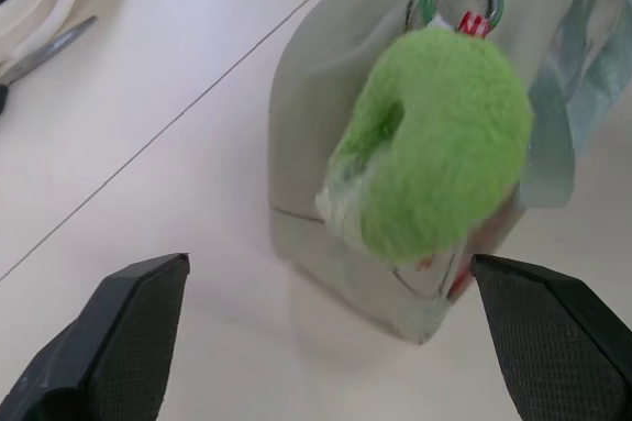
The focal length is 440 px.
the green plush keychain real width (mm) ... 35
